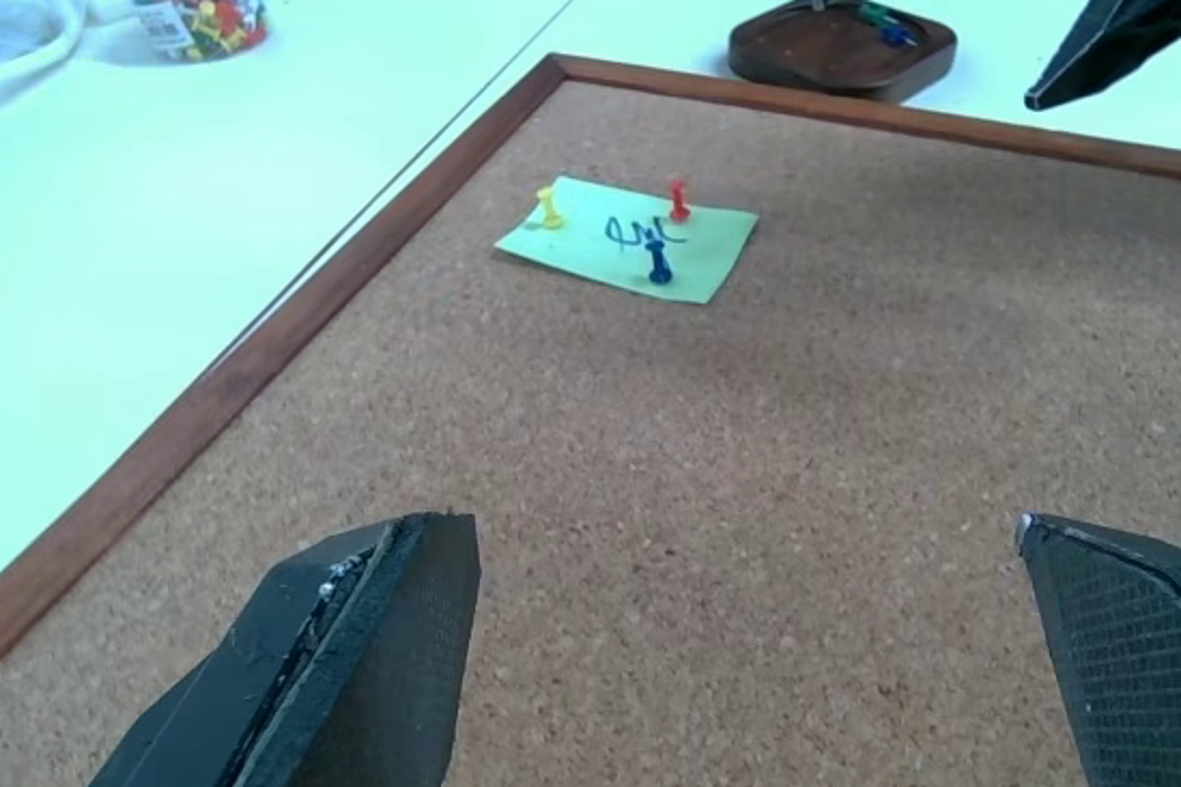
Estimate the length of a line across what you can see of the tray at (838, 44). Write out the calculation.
Actual size: about 10.2 cm
Opposite edges: (735, 31), (953, 60)
Apparent size = sqrt((953 - 735)^2 + (60 - 31)^2) = 220 px
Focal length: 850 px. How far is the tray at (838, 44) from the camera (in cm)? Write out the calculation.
Depth = focal length * actual size / apparent size = 850 * 10.2 / 220 = 39.4 cm
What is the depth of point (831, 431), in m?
0.233
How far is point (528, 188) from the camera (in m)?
0.319
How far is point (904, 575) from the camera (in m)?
0.202
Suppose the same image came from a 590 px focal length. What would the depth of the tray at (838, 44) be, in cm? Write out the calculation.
Depth = focal length * actual size / apparent size = 590 * 10.2 / 220 = 27.4 cm
